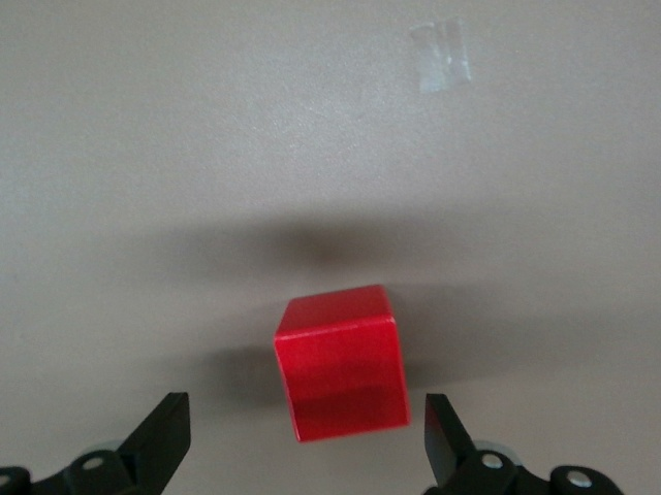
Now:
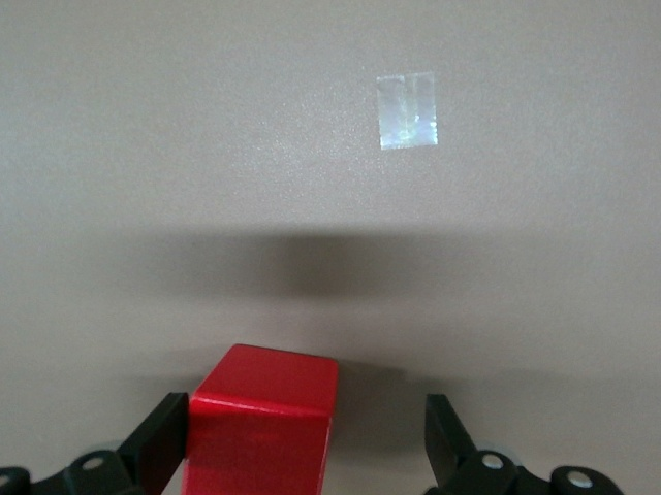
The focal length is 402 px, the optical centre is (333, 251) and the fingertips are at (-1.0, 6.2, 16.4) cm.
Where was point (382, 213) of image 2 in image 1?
[429, 152]
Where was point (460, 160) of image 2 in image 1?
[493, 92]
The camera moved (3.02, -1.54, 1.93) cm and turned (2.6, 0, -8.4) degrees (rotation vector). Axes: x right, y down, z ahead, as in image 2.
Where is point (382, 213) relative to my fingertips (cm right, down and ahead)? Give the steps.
In image 1: (429, 152)
Lens distortion: small
Corrected for the turn = (429, 152) rotated by (-2.6, 0, 8.4) degrees = (440, 186)
Disparity in x = 440 - 382 = 58 px
Pixels from centre = 440 - 333 = 107 px
Depth = (focal length * move right - pixels from centre * move ahead) / disparity = (402 * 3.02 - 107 * 1.93) / 58 = (1214.04 - 206.51) / 58 = 1007.53 / 58 = 17.4 cm
Right of the camera = (x - centre x) * depth / focal length = (382 - 333) * 17.4 / 402 = 2.1 cm
Down from the camera = (y - centre y) * depth / focal length = (213 - 251) * 17.4 / 402 = -1.6 cm
From the fingertips = (right, down, depth) - fingertips = (2.1, -1.6, 17.4) - (-1.0, 6.2, 16.4) = (3.1, -7.8, 1.0) cm
Between the fingers? no
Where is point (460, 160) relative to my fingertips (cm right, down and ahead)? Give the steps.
In image 1: (493, 92)
Lens distortion: small
Corrected for the turn = (493, 92) rotated by (-2.6, 0, 8.4) degrees = (510, 137)
Disparity in x = 510 - 460 = 50 px
Pixels from centre = 510 - 333 = 177 px
Depth = (focal length * move right - pixels from centre * move ahead) / disparity = (402 * 3.02 - 177 * 1.93) / 50 = (1214.04 - 341.61) / 50 = 872.43 / 50 = 17.4 cm
Right of the camera = (x - centre x) * depth / focal length = (460 - 333) * 17.4 / 402 = 5.5 cm
Down from the camera = (y - centre y) * depth / focal length = (160 - 251) * 17.4 / 402 = -3.9 cm
From the fingertips = (right, down, depth) - fingertips = (5.5, -3.9, 17.4) - (-1.0, 6.2, 16.4) = (6.5, -10.1, 1.0) cm
Between the fingers? no
